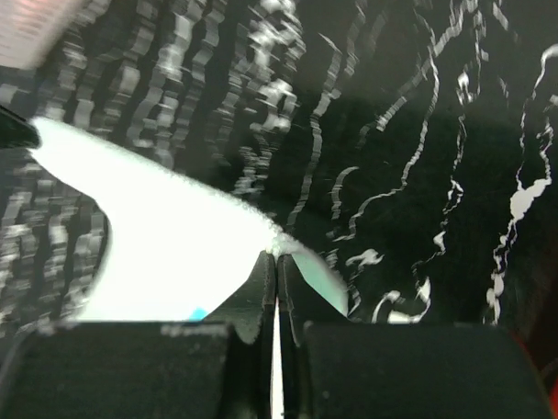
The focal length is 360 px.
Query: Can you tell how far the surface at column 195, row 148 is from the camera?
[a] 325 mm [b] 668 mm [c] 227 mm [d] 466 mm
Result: [a]
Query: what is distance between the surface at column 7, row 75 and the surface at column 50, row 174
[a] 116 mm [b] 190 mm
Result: [b]
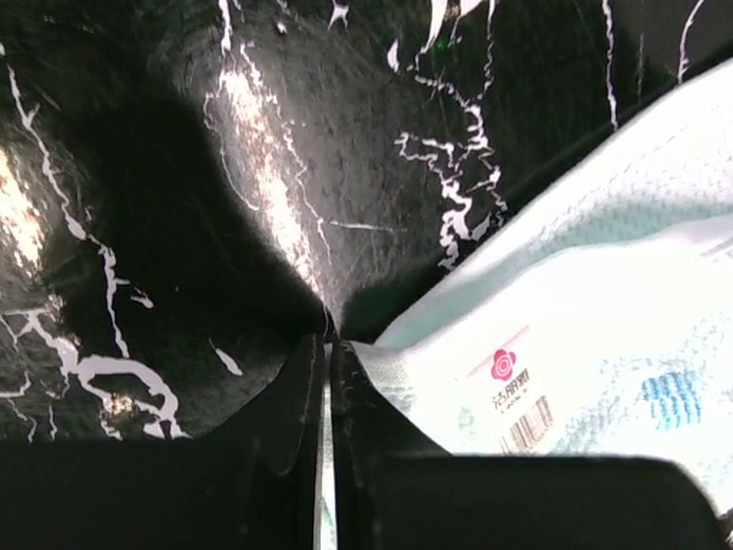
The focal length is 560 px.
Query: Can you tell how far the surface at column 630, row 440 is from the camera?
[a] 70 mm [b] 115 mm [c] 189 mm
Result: [c]
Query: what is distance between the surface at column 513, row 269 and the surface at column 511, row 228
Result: 12 mm.
